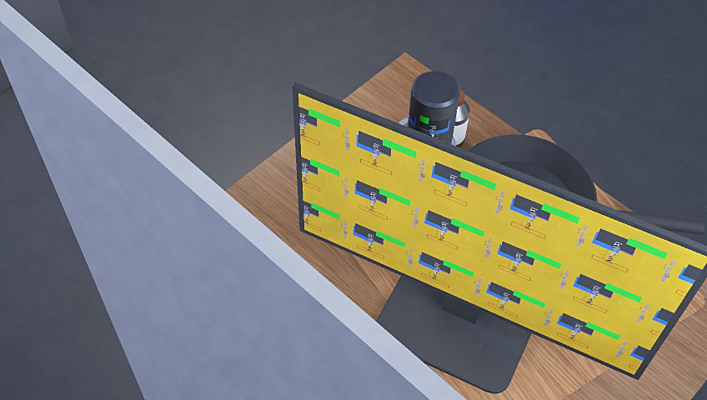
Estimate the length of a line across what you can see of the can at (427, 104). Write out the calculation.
True span ≈ 6.4 cm
Edge pixels: (410, 101), (457, 109)
Apparent span = sqrt((457 - 410)^2 + (109 - 101)^2) = 48 px
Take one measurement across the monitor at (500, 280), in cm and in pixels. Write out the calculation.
True span ≈ 53.8 cm
Edge pixels: (299, 200), (661, 344)
Apparent span = sqrt((661 - 299)^2 + (344 - 200)^2) = 390 px
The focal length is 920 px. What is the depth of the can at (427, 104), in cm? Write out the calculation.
Distance = focal length * true span / apparent span = 920 * 6.4 / 48 = 122.7 cm
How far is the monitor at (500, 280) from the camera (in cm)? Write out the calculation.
Distance = focal length * true span / apparent span = 920 * 53.8 / 390 = 126.9 cm
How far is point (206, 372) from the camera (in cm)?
125.8
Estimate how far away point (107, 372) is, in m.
2.030
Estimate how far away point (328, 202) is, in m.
1.323
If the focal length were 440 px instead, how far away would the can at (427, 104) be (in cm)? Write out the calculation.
Distance = focal length * true span / apparent span = 440 * 6.4 / 48 = 58.7 cm
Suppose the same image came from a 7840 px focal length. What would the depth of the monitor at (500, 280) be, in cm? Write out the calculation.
Distance = focal length * true span / apparent span = 7840 * 53.8 / 390 = 1081.5 cm
